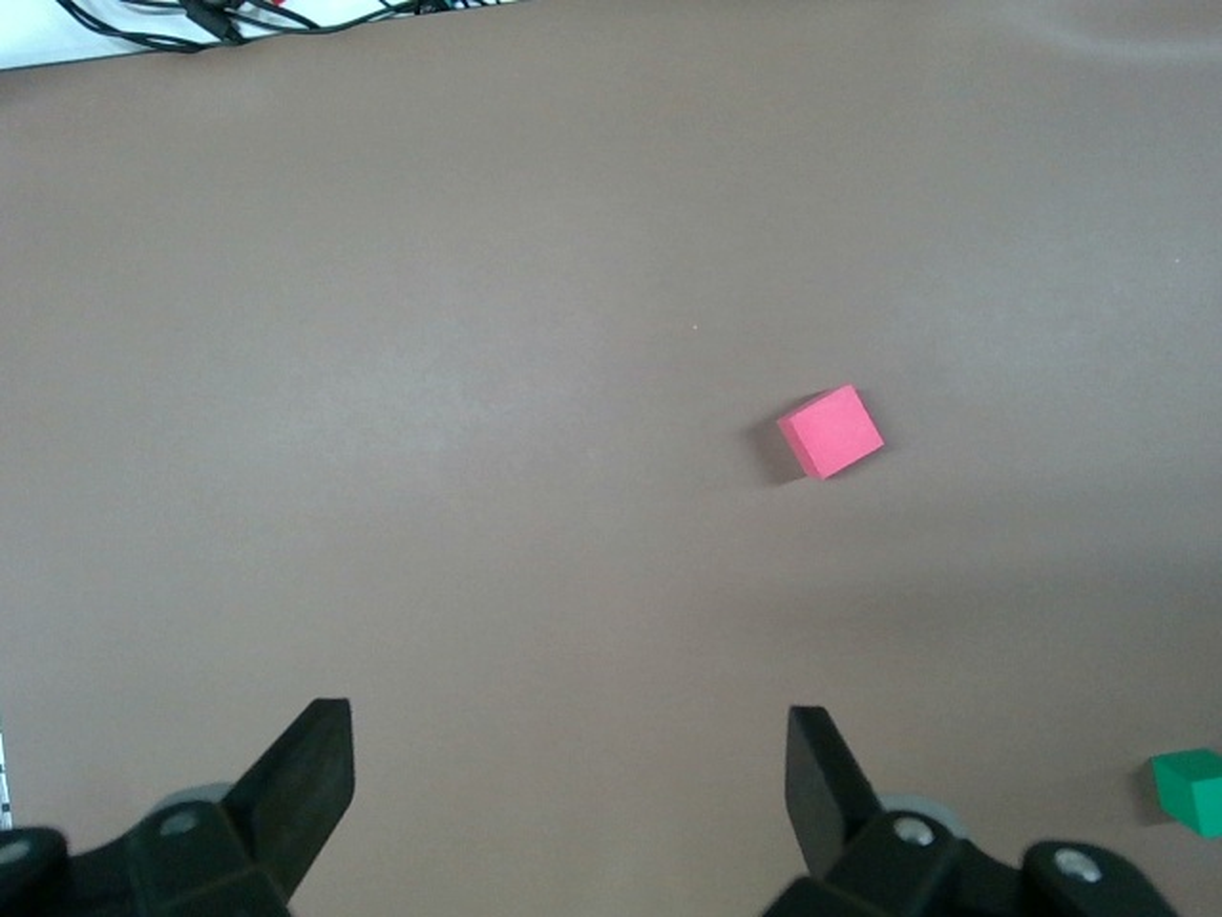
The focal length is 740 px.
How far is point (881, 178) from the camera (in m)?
0.667
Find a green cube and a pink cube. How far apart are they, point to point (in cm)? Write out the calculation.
Green cube: pixel (1186, 774), depth ≈ 64.0 cm
Pink cube: pixel (829, 430), depth ≈ 61.8 cm
Offset across the image ≈ 43.7 cm
Depth offset = 64.0 - 61.8 = 2.2 cm
Straight-line distance = sqrt(offset across the image^2 + depth offset^2) = sqrt(43.7^2 + 2.2^2) = 43.8 cm
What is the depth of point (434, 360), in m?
0.690
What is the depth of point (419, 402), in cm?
69.2
